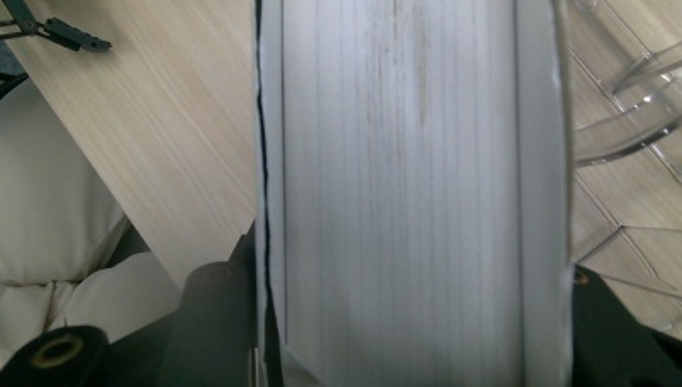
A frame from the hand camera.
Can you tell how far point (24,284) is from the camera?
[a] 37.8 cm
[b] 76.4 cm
a
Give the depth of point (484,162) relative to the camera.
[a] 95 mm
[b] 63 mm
b
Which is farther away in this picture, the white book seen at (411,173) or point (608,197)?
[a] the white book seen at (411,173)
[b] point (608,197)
b
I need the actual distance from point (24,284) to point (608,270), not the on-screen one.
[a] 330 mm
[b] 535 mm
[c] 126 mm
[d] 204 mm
b
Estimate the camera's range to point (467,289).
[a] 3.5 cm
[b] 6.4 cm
b
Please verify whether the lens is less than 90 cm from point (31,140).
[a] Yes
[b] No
a
